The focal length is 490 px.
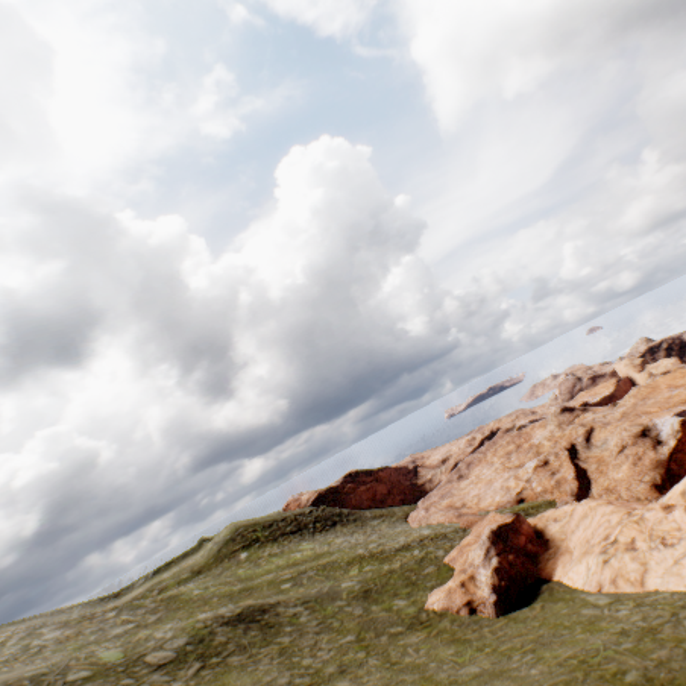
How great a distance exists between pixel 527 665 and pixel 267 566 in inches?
1432

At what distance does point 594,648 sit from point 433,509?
127 feet

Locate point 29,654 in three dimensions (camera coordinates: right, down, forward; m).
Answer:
(-18.59, 18.72, 32.25)

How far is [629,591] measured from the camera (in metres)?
22.5

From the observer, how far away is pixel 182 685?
21.8 metres

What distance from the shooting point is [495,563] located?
1106 inches

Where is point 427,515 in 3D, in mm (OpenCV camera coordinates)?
(9447, 18641, 53074)

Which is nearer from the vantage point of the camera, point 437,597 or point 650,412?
point 437,597

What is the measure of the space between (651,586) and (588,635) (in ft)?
20.6

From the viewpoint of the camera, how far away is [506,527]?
31760mm

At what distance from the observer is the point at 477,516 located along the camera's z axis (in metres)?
44.4

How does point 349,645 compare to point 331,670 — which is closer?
point 331,670

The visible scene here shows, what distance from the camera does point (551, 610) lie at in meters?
22.9

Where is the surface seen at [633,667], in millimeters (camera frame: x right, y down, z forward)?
(8738, 9664, 14290)

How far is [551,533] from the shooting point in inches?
1353

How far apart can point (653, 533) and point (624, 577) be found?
9.21 feet

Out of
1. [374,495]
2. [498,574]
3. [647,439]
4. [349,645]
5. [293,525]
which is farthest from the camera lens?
[374,495]

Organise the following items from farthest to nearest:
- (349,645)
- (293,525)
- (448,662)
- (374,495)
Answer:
(374,495) > (293,525) > (349,645) > (448,662)

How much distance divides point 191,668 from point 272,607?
22.9 feet

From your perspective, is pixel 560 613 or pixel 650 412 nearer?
pixel 560 613

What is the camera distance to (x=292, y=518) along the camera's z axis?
63.6 meters

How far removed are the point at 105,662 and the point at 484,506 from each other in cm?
3612

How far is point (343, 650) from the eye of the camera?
23562 millimetres
